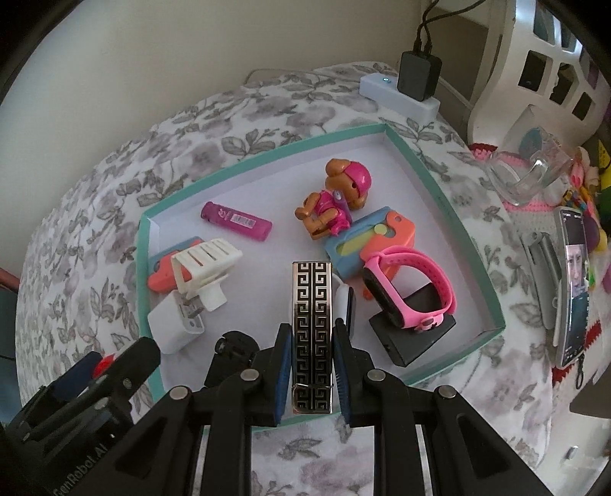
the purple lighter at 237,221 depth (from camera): 8 inches
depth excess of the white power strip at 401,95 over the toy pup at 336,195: 2 inches
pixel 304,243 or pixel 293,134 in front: pixel 304,243
